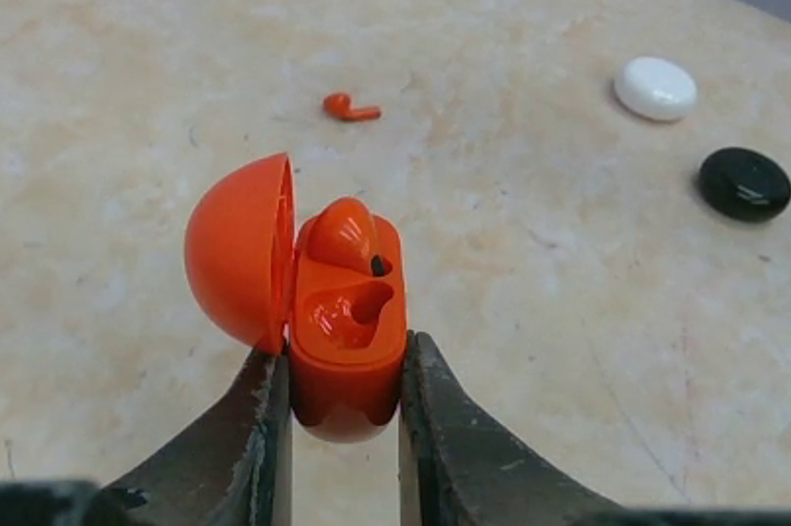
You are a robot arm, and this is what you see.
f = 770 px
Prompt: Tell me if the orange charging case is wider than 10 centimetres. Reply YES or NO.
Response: NO

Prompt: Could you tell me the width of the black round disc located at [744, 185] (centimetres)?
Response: 4.7 centimetres

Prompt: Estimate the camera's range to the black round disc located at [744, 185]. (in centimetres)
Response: 41.0 centimetres

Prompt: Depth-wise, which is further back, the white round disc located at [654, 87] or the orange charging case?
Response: the white round disc

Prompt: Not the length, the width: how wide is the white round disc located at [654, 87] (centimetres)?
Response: 4.8 centimetres

